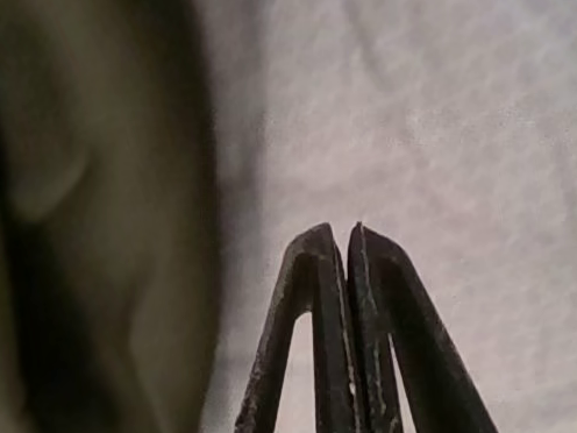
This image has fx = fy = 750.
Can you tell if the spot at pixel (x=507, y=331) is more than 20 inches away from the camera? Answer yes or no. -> no
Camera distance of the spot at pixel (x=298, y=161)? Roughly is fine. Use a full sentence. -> The z-distance from the camera to the spot at pixel (x=298, y=161) is 9 inches.
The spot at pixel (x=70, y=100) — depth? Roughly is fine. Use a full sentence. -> The image puts the spot at pixel (x=70, y=100) at a depth of 9 inches.
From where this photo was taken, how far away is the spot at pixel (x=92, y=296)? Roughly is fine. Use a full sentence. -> The spot at pixel (x=92, y=296) has a depth from the camera of 10 inches.
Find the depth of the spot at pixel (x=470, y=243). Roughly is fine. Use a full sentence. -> The image puts the spot at pixel (x=470, y=243) at a depth of 9 inches.
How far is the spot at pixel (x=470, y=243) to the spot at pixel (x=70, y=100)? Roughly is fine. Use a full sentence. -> The estimated distance from the spot at pixel (x=70, y=100) to the spot at pixel (x=470, y=243) is 5 inches.
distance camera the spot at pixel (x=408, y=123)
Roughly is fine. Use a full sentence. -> The spot at pixel (x=408, y=123) is at a depth of 9 inches.
